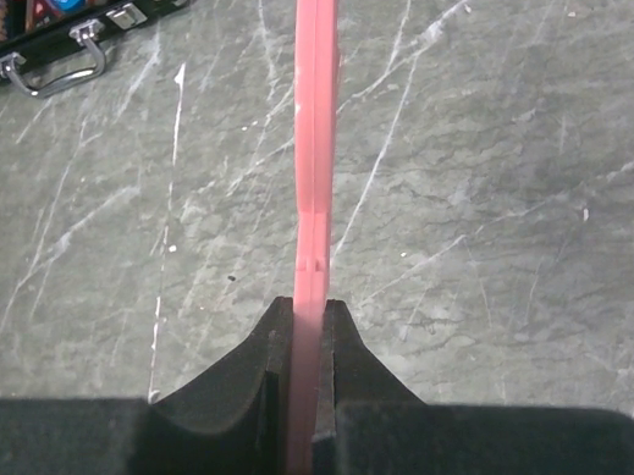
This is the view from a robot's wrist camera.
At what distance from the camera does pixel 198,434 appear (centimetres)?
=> 4.3 cm
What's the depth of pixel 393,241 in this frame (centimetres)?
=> 40.2 cm
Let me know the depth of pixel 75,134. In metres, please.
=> 0.529 m
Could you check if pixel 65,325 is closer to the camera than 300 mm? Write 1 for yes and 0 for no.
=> 0
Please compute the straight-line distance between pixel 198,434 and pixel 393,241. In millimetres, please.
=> 365 mm
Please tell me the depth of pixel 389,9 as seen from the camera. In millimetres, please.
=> 440 mm
